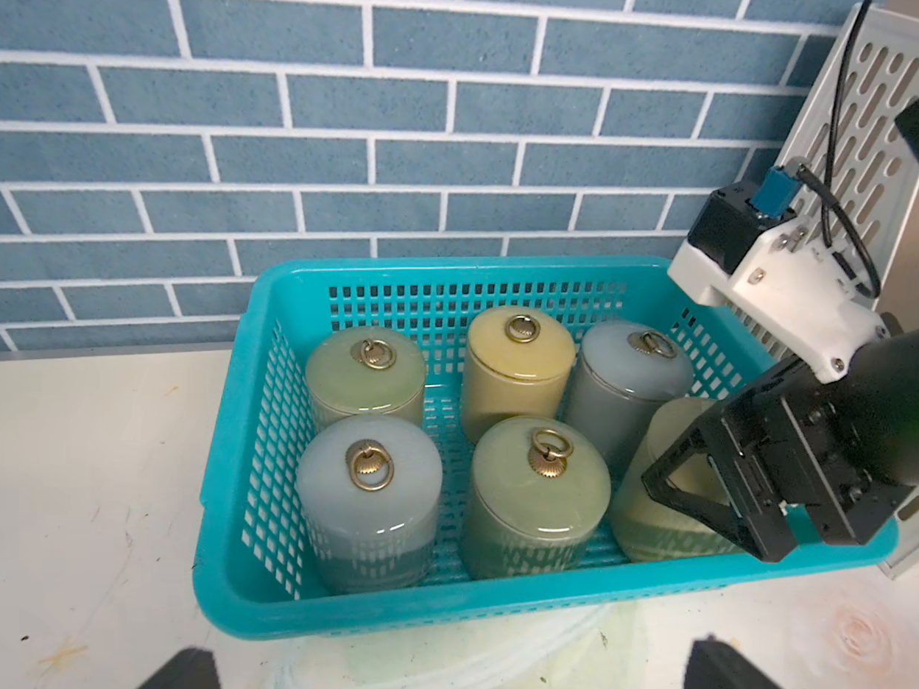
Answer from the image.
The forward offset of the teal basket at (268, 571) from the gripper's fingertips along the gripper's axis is 12.8 centimeters.
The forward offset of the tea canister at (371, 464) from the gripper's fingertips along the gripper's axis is 15.5 centimeters.
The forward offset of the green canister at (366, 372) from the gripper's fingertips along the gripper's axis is 22.4 centimeters.
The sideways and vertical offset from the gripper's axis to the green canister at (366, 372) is 5.5 centimeters left and 5.7 centimeters down.
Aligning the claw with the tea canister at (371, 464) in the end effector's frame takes 4.3 centimeters left and 7.4 centimeters down.
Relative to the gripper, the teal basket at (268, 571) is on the left.
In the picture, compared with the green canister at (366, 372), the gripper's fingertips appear lower.
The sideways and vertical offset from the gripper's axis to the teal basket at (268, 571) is 9.7 centimeters left and 11.9 centimeters down.
